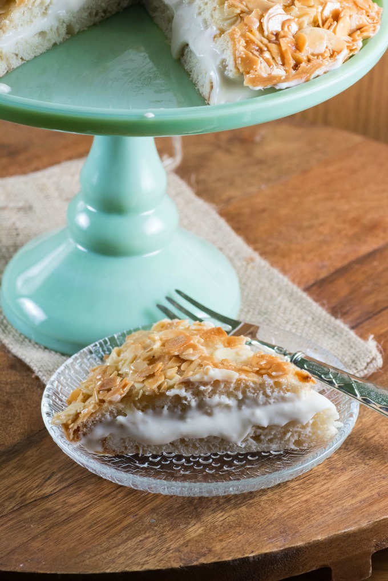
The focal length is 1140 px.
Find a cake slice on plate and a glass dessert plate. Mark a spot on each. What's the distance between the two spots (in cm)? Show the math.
Cake slice on plate: at (194, 399), depth ≈ 57.4 cm
Glass dessert plate: at (195, 467), depth ≈ 57.7 cm
Difference in the image plane ≈ 3.5 cm
Depth difference = 57.7 − 57.4 = 0.3 cm
Straight-line distance = √(difference in the image plane² + depth difference²) = √(3.5² + 0.3²) = 3.5 cm
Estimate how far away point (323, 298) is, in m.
0.735
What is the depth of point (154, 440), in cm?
57.8
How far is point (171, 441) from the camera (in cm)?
58.1
